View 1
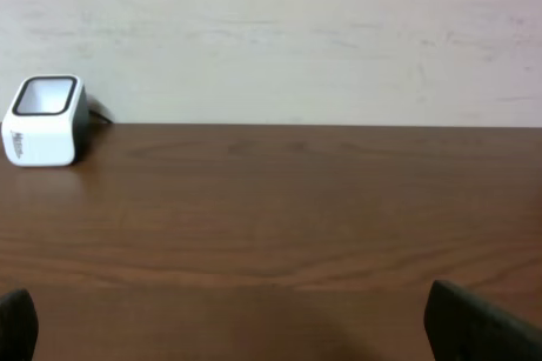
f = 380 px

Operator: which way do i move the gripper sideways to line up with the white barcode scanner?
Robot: left
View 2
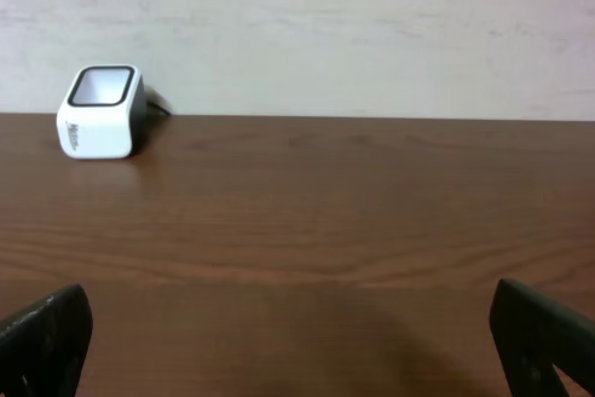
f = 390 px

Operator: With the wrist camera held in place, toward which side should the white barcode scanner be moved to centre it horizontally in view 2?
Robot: right
